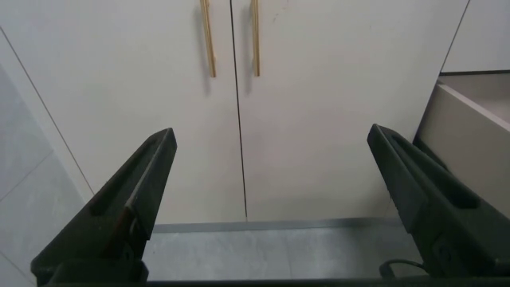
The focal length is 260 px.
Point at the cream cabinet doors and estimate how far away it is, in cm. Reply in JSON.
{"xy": [319, 119], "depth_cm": 59.3}
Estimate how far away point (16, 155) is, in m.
0.516
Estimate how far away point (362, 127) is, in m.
0.611
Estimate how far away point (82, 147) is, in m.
0.605
